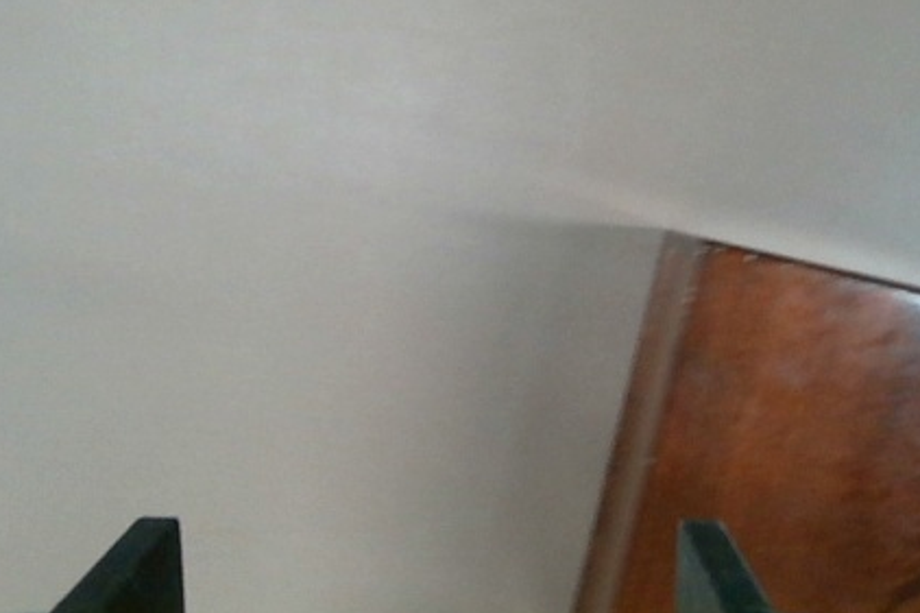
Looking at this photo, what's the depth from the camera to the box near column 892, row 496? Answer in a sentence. I'd estimate 0.404m.
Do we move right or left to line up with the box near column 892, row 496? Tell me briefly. Confirmed: right.
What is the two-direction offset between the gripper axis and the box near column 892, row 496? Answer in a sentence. Shift 0.207m right and 0.079m down.
